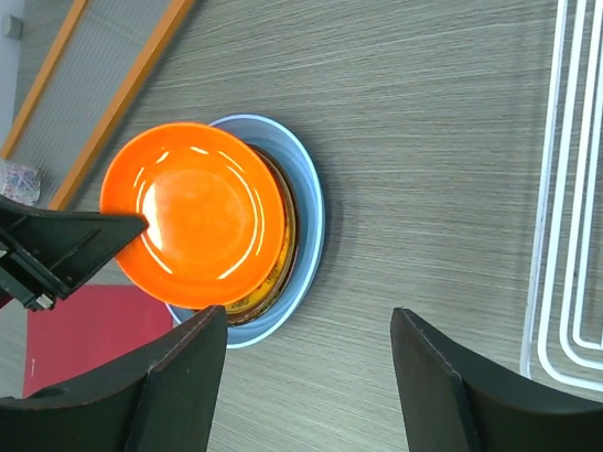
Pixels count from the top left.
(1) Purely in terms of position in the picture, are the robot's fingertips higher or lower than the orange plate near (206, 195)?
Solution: lower
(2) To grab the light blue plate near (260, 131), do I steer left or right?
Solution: left
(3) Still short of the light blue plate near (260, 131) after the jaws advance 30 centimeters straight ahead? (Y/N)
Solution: N
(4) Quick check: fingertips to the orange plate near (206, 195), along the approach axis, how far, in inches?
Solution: around 7.2 inches
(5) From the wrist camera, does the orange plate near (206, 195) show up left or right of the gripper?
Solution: left
